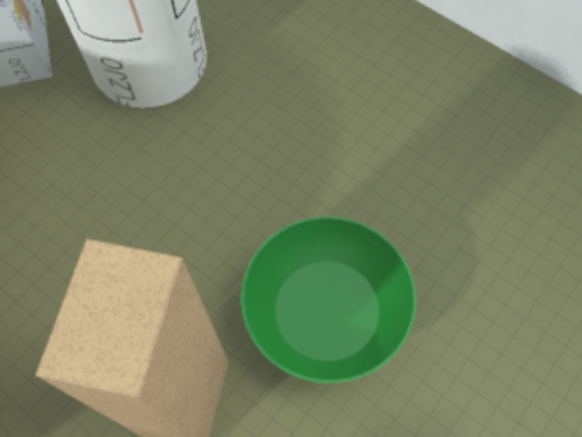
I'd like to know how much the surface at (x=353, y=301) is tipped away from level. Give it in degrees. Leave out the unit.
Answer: 0
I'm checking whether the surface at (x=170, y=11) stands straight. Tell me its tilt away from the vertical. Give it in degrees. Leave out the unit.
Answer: 0
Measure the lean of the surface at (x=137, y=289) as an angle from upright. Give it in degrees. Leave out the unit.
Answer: 90
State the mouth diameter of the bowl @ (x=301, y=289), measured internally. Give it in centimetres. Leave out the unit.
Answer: 9
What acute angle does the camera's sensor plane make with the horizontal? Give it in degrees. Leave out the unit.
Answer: 25
